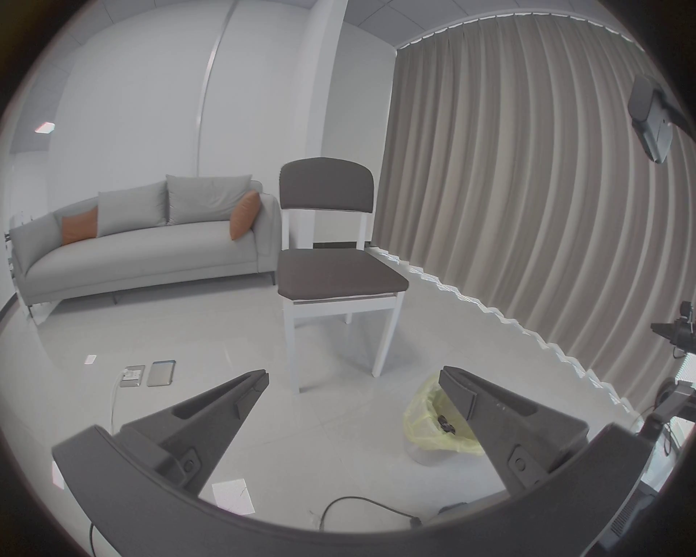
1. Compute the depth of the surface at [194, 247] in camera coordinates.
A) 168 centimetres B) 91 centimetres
B)
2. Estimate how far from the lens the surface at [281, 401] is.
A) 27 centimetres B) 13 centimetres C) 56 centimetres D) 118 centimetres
C)
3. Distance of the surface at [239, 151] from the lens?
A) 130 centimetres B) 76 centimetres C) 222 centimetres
A)
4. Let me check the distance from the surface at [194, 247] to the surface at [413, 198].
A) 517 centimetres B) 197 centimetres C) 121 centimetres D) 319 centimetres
B)
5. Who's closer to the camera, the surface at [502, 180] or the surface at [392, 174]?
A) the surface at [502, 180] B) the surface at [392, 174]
A)
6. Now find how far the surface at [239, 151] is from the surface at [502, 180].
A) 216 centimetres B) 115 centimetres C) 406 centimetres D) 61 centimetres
A)
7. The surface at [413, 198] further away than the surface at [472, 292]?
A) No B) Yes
B)
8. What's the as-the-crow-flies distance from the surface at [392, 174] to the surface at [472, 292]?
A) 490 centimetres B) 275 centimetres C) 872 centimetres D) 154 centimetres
D)
